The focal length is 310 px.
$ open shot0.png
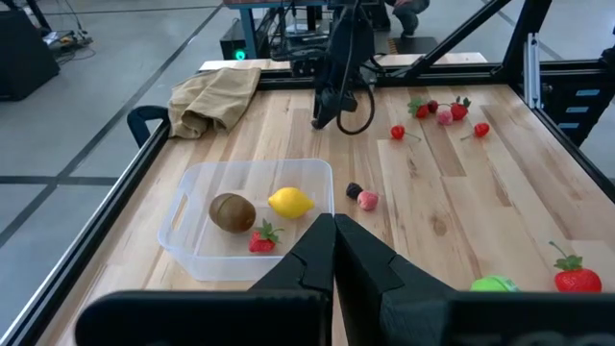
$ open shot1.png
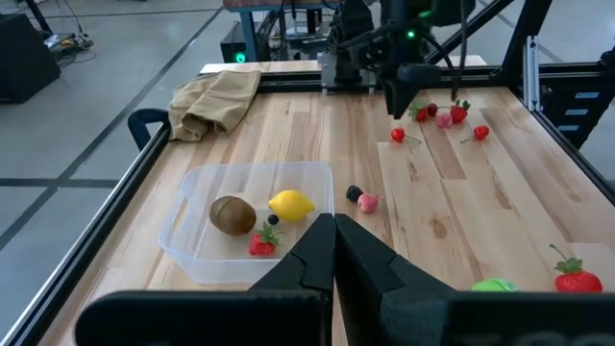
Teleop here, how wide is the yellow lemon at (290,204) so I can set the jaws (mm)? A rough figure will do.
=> 46 mm.
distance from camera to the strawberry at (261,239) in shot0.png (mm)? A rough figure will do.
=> 415 mm.
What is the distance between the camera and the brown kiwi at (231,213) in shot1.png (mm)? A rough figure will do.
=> 405 mm.
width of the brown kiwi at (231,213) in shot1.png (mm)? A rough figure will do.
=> 64 mm.
